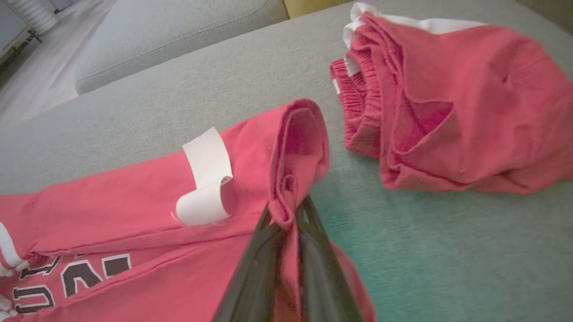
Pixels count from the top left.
[request] How far is pixel (95, 197) from where the picture was taken (cm)?
[reply] Around 18.5 cm
[request] Report the depth value at pixel (468, 306). (Unit: cm)
[reply] Around 12.4 cm
[request] Which sits closer to the camera, pixel (226, 68) or pixel (499, 137), in this frame?
[reply] Pixel (499, 137)
